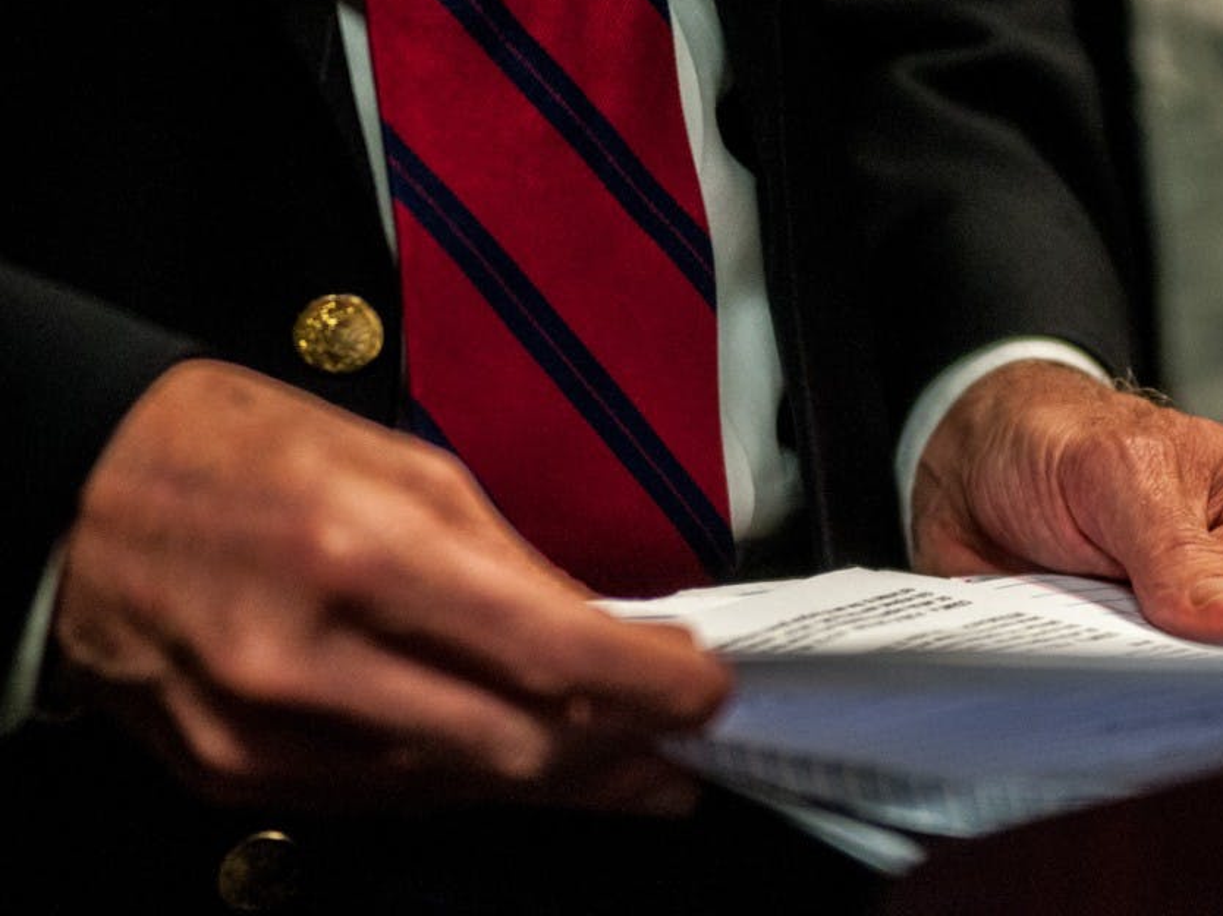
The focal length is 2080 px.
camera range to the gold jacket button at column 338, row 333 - 49 cm
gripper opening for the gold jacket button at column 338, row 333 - 2 cm
